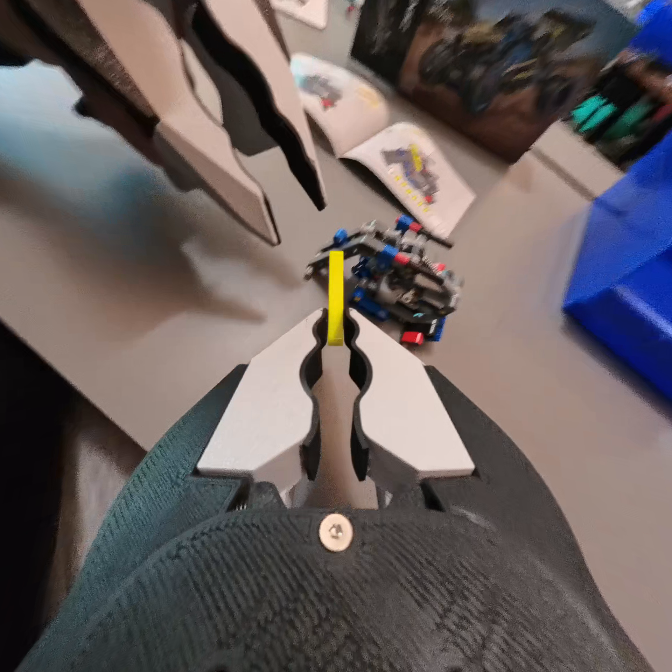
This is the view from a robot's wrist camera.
Between the point at [237, 168] and the point at [141, 198], the one that lies farther from the camera is the point at [141, 198].
In the comparison between the point at [667, 667] and the point at [651, 244], the closer to the camera is the point at [667, 667].
Of the point at [613, 573] and the point at [22, 279], the lower depth value goes to the point at [22, 279].
From the look of it, the point at [608, 154] is 1.474 m from the camera.
From the point at [667, 667] to the point at [141, 198] it is 0.453 m.
